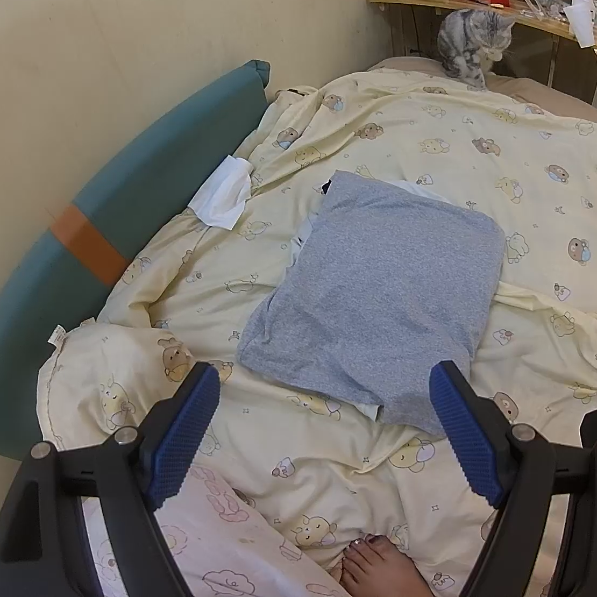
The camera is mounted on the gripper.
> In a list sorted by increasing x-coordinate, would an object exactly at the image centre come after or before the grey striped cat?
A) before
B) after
A
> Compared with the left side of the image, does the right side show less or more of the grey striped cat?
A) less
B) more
B
